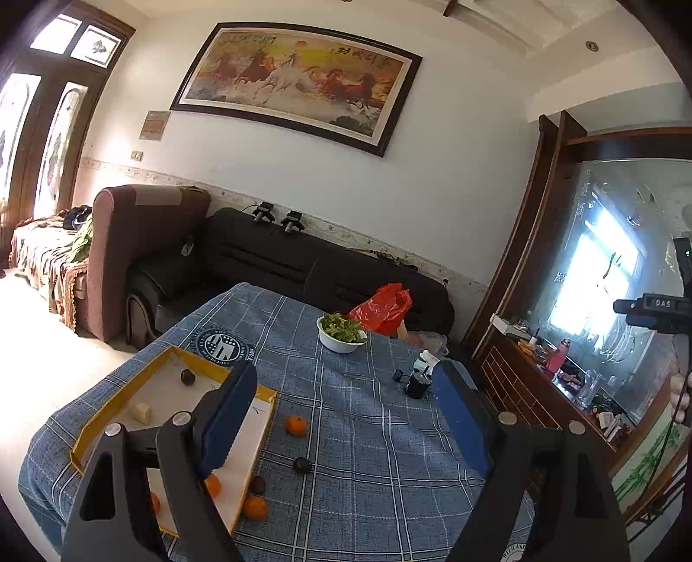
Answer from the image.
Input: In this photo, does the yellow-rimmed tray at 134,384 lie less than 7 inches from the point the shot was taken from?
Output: No.
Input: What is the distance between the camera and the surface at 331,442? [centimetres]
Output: From the viewpoint of this photo, the surface at 331,442 is 42.9 centimetres away.
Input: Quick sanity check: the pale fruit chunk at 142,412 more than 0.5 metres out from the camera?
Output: No.
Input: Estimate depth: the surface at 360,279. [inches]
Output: Seen from the camera, the surface at 360,279 lies at a depth of 68.6 inches.
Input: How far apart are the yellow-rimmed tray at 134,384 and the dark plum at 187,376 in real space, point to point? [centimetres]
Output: The distance separating the yellow-rimmed tray at 134,384 and the dark plum at 187,376 is roughly 10.8 centimetres.
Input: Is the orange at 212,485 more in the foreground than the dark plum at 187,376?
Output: Yes.
